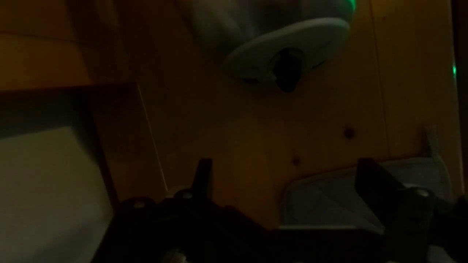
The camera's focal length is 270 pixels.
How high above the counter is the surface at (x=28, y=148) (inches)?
2.5 in
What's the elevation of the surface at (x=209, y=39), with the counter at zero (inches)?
6.0 in
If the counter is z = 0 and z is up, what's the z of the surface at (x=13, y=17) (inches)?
5.3 in
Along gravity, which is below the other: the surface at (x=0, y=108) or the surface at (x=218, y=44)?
the surface at (x=0, y=108)
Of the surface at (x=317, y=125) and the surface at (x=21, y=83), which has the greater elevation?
the surface at (x=21, y=83)
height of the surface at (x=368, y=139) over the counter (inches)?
0.0 in
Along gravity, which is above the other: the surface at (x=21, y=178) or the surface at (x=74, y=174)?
the surface at (x=21, y=178)
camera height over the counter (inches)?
13.5 in
